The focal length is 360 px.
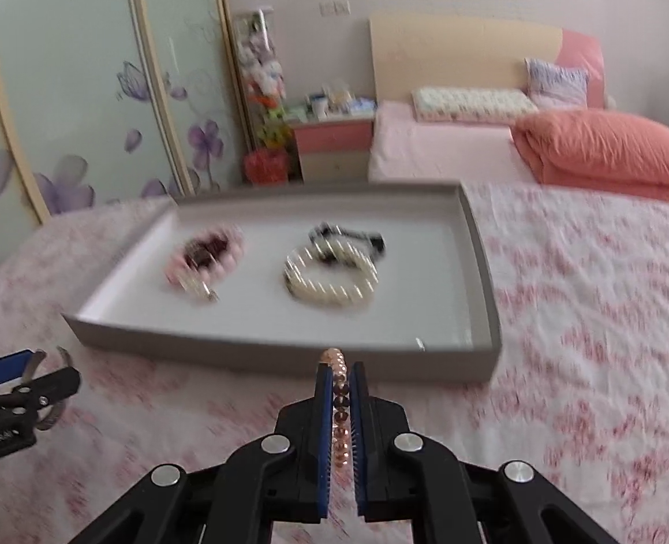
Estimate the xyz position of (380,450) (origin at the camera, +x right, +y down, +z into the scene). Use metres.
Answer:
(0.011, 0.042, 0.076)

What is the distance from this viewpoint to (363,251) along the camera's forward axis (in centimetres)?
30.5

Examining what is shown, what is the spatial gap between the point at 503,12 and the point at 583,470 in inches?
92.10

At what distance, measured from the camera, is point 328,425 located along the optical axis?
0.274 feet

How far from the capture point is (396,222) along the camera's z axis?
0.335m

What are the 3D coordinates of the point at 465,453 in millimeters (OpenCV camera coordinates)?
(67, 93, 157)

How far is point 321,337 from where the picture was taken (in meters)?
0.235

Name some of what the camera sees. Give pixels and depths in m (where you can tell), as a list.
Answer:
- wardrobe (53, 83)
- cream headboard (462, 54): 1.700 m
- pink nightstand (333, 146): 1.919 m
- bed (433, 152): 1.297 m

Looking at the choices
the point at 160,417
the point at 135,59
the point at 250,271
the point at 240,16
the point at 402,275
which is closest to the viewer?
the point at 160,417

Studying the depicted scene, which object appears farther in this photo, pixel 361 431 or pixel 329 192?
pixel 329 192

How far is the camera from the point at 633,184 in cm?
82.9

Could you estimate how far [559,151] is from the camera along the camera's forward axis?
87.3 centimetres

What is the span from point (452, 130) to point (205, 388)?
158.6cm

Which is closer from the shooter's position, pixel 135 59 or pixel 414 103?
pixel 135 59

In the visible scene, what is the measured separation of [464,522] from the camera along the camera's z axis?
0.050 metres

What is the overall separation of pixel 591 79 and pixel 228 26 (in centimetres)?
229.6

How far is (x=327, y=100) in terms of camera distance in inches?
75.56

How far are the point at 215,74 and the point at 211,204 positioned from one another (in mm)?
1863
